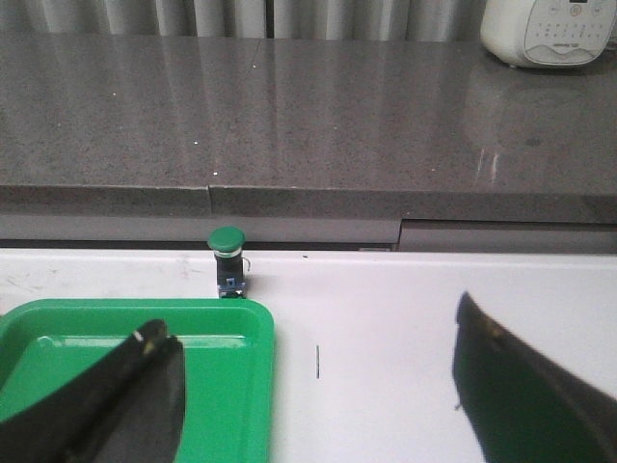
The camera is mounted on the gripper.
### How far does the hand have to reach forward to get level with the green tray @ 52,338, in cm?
30.1 cm

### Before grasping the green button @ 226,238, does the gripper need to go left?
yes

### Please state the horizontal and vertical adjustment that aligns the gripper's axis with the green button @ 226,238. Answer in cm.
8.8 cm left and 12.0 cm down

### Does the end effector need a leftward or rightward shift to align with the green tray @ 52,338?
left

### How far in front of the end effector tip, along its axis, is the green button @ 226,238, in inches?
14.0 in

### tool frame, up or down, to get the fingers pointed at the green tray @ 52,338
down

